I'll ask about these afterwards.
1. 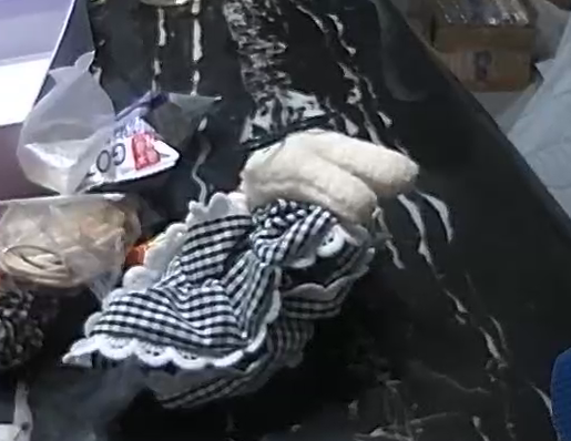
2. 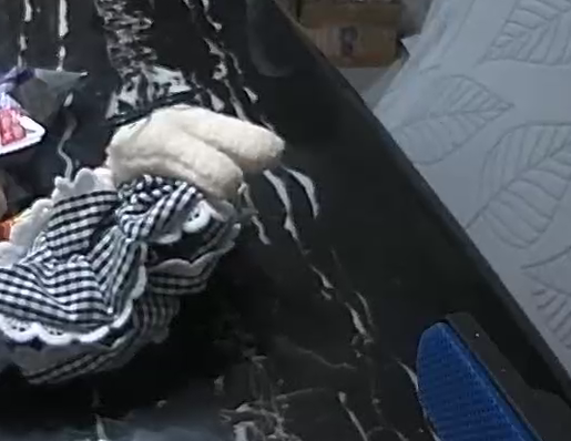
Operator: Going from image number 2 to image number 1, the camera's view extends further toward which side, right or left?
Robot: left
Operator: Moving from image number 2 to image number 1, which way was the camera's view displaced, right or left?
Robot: left
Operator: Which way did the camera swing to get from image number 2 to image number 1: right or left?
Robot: left
